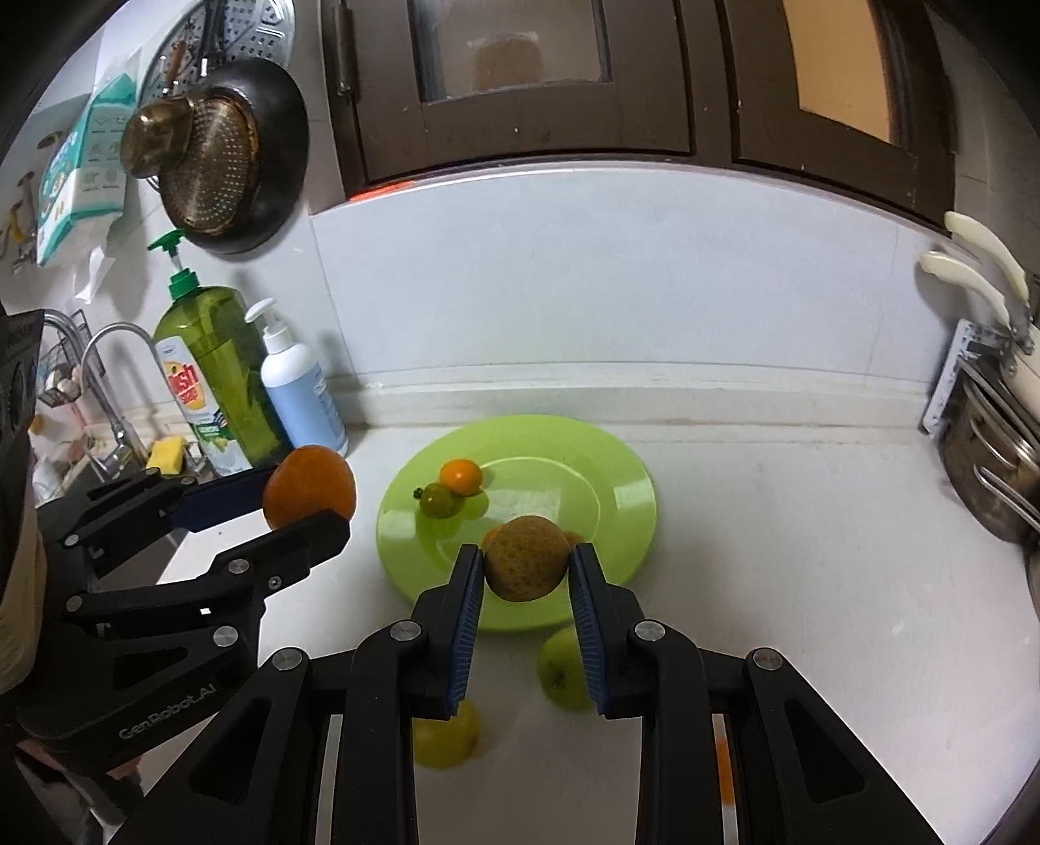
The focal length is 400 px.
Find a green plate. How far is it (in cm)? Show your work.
Pixel: (565, 470)
Edges: (378, 515), (653, 491)
Size in pixels = √((653 - 378)² + (515 - 491)²) = 276 px
Real size ≈ 21.9 cm
Depth = focal length · real size / size in pixels = 400 · 21.9 / 276 = 31.7 cm
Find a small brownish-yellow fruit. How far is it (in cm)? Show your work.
Pixel: (525, 558)
Edges: (527, 515), (527, 600)
Size in pixels = 600 - 515 = 85 px
Real size ≈ 2.6 cm
Depth = focal length · real size / size in pixels = 400 · 2.6 / 85 = 12.2 cm
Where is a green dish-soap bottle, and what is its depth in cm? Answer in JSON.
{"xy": [211, 353], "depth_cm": 27.8}
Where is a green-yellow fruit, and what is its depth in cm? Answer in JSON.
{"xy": [439, 743], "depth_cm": 15.2}
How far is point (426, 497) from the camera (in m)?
0.307
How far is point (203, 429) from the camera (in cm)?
31.8
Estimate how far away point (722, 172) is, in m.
0.262
